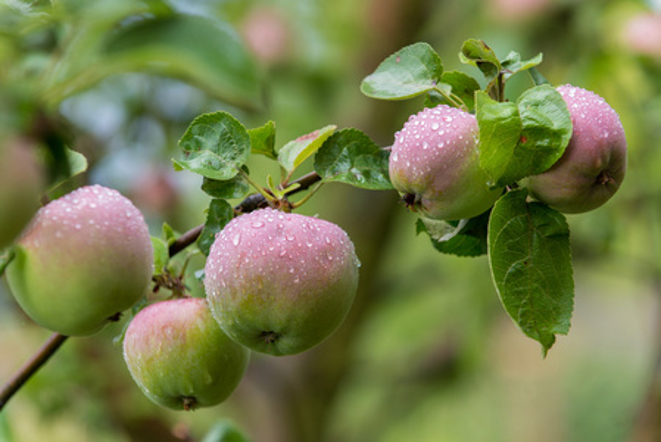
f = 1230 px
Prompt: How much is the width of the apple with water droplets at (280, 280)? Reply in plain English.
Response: Looks like 2.5 inches.

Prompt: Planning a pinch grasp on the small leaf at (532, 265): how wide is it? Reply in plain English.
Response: Maybe 1.4 inches.

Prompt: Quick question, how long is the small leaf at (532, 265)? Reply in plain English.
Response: I'd put the small leaf at (532, 265) at 2.8 inches.

